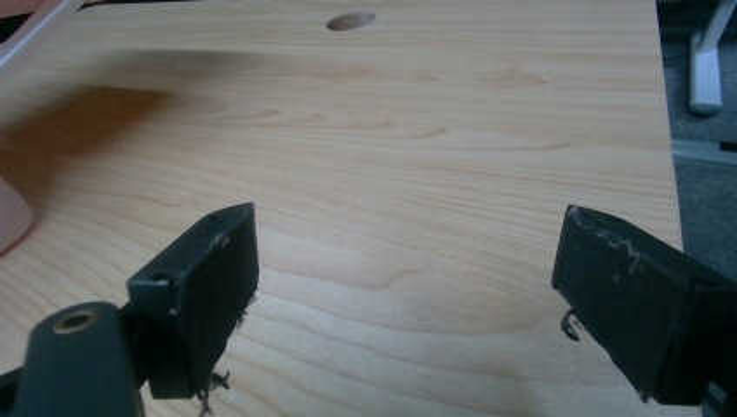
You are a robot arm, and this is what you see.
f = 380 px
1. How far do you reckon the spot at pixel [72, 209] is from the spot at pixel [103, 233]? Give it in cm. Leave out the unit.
4.0
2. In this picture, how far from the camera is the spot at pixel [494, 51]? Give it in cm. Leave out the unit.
26.3
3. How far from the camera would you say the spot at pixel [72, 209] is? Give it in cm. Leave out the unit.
21.3
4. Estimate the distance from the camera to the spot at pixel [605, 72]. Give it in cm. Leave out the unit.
22.1
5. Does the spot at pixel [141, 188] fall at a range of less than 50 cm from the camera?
Yep
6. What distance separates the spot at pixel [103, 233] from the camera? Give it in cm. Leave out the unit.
19.4
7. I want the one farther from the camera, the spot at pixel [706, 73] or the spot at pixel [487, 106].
spot at pixel [706, 73]
